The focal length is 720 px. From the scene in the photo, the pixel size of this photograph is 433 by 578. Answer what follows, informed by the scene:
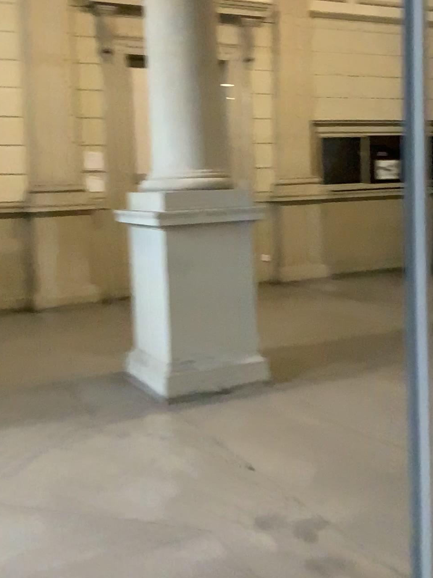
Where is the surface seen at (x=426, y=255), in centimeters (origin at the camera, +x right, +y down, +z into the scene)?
(61, -10, 210)

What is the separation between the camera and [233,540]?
3137 millimetres

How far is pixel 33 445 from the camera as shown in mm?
4308

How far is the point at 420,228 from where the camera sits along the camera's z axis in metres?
2.07

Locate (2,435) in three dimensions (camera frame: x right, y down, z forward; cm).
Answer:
(-129, 88, 447)

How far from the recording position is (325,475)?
147 inches

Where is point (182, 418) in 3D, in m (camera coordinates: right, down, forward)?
(-0.22, 0.82, 4.71)

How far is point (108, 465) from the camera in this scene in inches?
157

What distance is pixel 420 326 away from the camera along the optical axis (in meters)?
2.17

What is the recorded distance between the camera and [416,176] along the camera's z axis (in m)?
2.00

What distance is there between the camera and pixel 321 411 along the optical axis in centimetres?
469

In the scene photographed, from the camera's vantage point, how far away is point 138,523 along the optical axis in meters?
3.32
